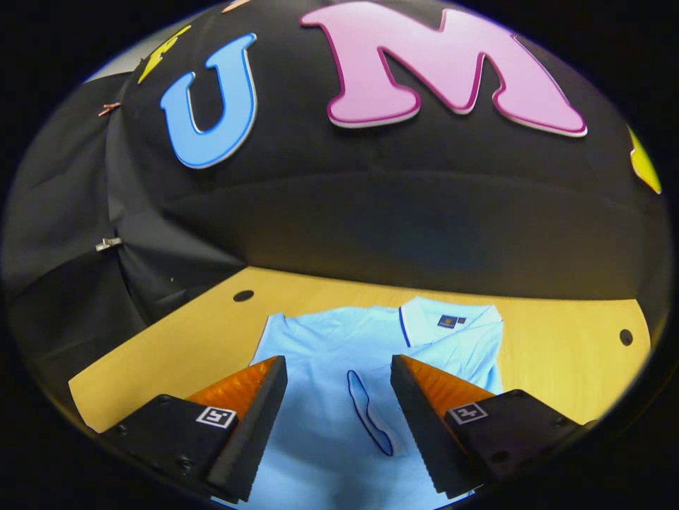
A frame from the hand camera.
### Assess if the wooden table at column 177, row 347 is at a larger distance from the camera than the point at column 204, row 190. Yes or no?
No.

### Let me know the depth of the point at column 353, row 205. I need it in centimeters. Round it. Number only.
33

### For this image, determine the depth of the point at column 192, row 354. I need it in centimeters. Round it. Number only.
29

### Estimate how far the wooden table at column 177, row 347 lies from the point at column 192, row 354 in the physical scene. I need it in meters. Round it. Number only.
0.05

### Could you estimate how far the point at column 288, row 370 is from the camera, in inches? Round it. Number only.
10

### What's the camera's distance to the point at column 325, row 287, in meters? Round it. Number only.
0.47

